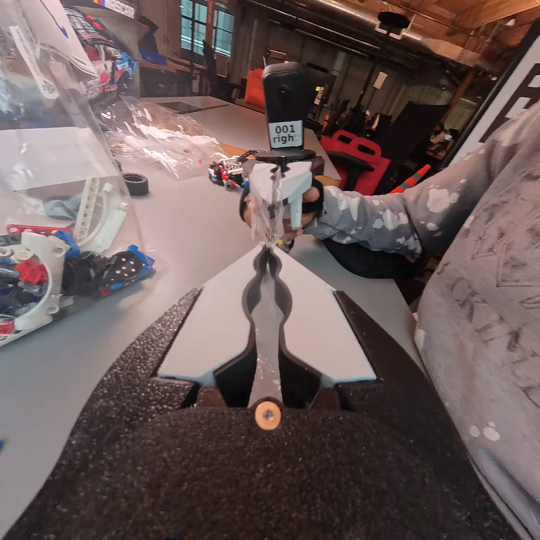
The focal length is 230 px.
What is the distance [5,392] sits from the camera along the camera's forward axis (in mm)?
150

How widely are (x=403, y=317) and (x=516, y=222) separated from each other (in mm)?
161

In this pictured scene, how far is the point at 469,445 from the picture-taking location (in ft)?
0.666

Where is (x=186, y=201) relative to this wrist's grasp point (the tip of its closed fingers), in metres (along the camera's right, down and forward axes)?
(-0.152, -0.109, 0.257)

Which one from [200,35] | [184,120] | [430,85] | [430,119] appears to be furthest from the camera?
[430,85]

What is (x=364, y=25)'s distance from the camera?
4.601 m

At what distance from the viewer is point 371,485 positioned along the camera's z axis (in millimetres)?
42

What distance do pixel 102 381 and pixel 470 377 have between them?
0.294m

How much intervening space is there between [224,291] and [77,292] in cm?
16.8

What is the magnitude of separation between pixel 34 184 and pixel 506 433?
43.3 cm

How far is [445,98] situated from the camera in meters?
4.994

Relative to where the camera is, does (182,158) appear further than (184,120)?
No

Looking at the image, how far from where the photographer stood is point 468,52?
14.765 ft

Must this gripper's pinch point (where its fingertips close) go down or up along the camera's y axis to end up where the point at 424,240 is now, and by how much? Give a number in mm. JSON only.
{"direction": "up", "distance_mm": 35}

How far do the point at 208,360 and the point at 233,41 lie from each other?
6926 millimetres

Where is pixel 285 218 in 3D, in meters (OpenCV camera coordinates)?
(0.019, -0.062, 0.270)

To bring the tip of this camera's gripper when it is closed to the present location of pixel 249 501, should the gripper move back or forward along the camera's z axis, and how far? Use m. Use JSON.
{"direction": "back", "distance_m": 0.113}

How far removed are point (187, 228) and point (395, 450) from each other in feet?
1.164

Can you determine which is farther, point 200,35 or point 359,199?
point 200,35

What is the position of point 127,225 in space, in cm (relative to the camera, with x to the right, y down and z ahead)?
(-14.7, -4.6, 23.3)

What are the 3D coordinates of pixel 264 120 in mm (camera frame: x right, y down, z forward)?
(-32, -880, 1333)

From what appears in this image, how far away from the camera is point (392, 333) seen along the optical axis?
29.1 centimetres

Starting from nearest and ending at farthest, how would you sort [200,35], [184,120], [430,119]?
[184,120] → [430,119] → [200,35]

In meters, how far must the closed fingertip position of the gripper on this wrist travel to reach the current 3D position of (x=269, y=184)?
0.069

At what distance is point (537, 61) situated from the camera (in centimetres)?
47.2

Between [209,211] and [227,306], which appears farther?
[209,211]

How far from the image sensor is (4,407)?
144 mm
